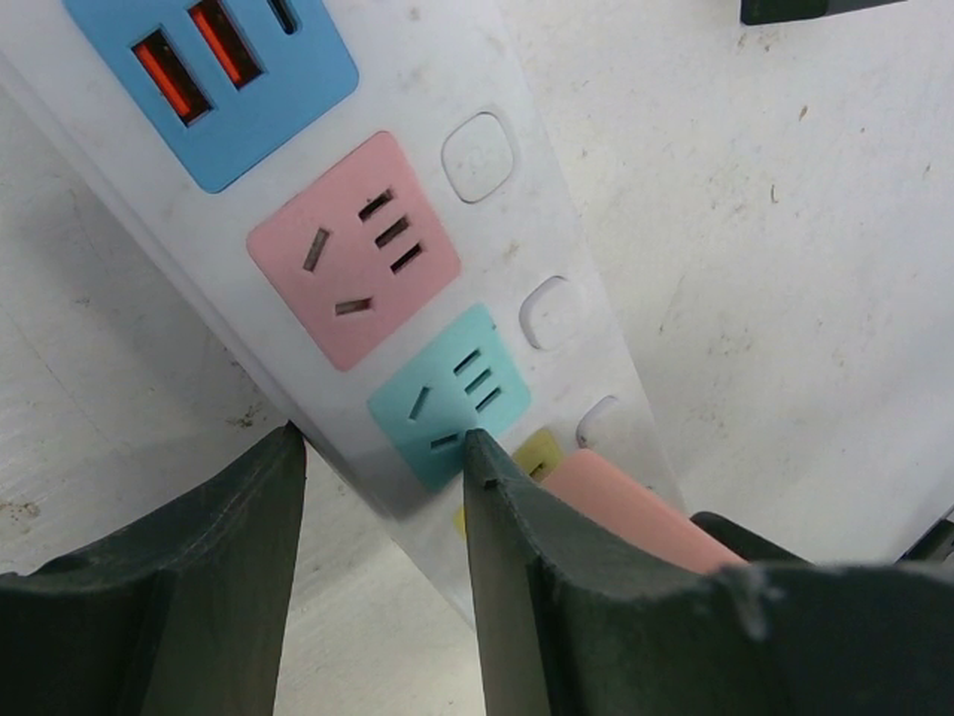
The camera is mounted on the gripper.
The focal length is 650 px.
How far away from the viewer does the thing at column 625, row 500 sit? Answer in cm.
13.7cm.

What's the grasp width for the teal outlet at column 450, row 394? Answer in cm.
3.4cm.

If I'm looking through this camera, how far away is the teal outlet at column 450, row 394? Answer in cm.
14.2cm.

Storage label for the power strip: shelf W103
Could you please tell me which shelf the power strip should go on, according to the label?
The power strip should go on shelf W103.

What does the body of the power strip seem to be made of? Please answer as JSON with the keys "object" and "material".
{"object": "power strip body", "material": "plastic"}

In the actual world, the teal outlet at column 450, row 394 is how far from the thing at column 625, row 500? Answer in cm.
4.3cm.

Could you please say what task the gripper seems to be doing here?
The gripper seems to be working at a power strip, with its fingers positioned near the sockets, though the exact goal isn't clear.

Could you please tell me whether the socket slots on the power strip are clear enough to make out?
Yes, the slots in the pink and teal sockets are clear enough to make out.

